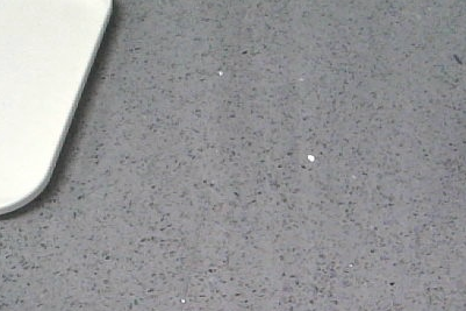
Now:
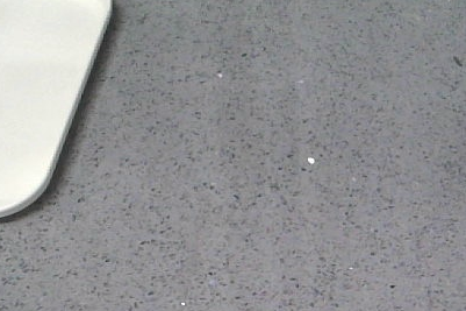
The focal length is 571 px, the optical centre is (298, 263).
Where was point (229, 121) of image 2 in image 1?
[229, 119]
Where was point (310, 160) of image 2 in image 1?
[310, 157]
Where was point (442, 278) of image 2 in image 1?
[441, 276]
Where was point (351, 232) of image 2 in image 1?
[351, 229]
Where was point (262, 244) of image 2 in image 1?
[261, 241]
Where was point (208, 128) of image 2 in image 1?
[208, 126]
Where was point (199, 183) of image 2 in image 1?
[199, 180]
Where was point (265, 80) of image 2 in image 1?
[265, 78]
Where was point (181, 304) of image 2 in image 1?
[181, 301]
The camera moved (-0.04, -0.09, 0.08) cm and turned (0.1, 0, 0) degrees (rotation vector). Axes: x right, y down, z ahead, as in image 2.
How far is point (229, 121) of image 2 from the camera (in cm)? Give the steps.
Match in image 1: (229, 119)
Lens distortion: small
Without the rotation = (229, 119) rotated by (-0.1, 0, 0) degrees = (229, 120)
Shift in y = 120 - 121 = -1 px, too small to triangulate
Depth by eye ~ 39.1 cm
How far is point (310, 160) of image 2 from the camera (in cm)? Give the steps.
Match in image 1: (310, 157)
Lens distortion: small
Without the rotation = (310, 157) rotated by (-0.1, 0, 0) degrees = (310, 158)
Shift in y = 158 - 160 = -2 px, too small to triangulate
Depth by eye ~ 37.9 cm
